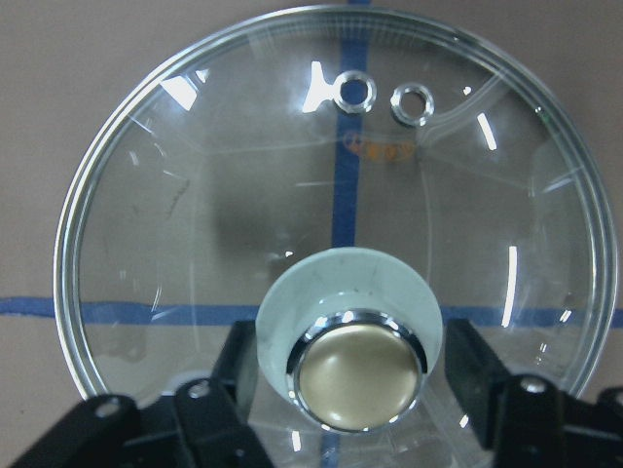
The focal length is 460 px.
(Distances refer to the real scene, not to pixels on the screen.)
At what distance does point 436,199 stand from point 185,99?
10.9 cm

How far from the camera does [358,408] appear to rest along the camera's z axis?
13.8cm

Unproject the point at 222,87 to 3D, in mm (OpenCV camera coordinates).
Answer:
(-37, -56, 175)

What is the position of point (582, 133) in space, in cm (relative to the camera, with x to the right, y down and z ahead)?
(10.9, -4.1, 18.9)

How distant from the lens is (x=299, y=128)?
18.1cm

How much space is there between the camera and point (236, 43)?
170mm

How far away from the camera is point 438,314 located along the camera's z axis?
16.1 centimetres

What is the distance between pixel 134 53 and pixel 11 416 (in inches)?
6.80

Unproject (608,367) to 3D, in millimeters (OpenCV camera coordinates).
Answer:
(139, 65, 219)

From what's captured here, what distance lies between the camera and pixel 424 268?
0.200 meters

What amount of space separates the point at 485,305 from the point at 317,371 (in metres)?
0.104

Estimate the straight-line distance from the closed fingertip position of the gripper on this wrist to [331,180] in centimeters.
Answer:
6.6

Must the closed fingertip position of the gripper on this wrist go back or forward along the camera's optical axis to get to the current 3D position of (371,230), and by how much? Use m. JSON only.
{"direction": "forward", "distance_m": 0.035}

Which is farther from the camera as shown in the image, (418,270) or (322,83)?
(418,270)

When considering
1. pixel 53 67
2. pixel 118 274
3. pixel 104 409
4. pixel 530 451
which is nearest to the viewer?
pixel 530 451

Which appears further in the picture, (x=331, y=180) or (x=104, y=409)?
(x=331, y=180)

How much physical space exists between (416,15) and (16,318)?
0.207 metres

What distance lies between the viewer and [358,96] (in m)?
0.179

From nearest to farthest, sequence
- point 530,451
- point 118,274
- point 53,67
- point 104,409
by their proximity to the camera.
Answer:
point 530,451
point 104,409
point 53,67
point 118,274

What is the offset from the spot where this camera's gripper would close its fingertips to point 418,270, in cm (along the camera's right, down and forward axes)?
(3.2, -2.2, 4.0)

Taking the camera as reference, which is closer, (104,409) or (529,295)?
(104,409)

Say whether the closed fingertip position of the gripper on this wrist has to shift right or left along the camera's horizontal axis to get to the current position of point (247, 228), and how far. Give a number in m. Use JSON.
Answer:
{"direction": "left", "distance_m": 0.041}

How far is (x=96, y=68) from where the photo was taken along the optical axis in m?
0.172

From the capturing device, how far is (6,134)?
0.177 m

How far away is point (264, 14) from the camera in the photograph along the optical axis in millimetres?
168

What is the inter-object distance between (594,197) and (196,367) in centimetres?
19.0

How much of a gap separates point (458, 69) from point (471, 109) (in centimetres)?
1.7
